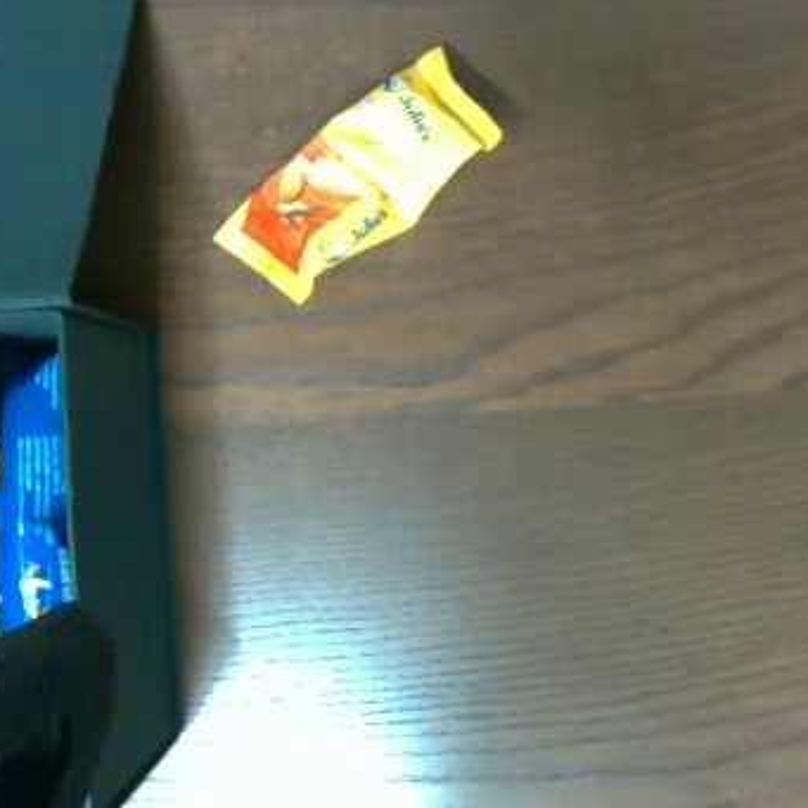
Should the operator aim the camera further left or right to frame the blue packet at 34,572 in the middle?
left
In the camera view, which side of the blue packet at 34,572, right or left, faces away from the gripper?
left
